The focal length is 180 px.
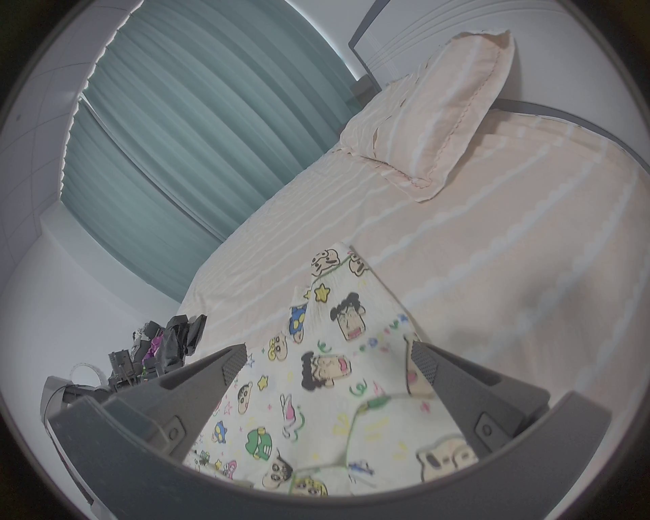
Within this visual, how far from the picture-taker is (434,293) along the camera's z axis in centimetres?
15.9

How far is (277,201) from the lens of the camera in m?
0.884

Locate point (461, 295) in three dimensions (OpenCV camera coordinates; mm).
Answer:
(130, 34, 140)

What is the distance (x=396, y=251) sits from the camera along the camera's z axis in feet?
0.722

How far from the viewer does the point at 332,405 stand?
14.2cm

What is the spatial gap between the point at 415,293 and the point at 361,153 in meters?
0.465

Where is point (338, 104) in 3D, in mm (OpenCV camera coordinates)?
(92, -1128, 1014)

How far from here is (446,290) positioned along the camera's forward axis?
0.500 ft

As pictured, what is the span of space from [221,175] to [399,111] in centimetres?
141.8

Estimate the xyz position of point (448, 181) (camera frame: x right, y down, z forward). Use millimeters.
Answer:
(198, -125, 231)

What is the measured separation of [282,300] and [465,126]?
0.457m

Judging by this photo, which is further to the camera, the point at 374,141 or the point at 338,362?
the point at 374,141

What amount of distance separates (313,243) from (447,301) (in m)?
0.272

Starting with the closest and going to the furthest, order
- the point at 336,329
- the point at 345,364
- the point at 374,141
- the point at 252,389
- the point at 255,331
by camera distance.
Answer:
the point at 345,364, the point at 336,329, the point at 252,389, the point at 255,331, the point at 374,141

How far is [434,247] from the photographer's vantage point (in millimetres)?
189

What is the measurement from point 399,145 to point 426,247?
0.708 ft

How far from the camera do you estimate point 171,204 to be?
4.171 feet

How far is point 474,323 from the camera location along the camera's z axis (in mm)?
119

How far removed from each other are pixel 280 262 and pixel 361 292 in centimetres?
25.2

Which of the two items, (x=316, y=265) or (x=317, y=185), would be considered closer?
(x=316, y=265)

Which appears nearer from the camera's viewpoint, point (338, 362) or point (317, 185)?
point (338, 362)

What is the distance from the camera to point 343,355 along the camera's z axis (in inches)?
6.91

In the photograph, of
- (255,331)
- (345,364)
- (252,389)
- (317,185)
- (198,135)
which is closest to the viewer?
(345,364)
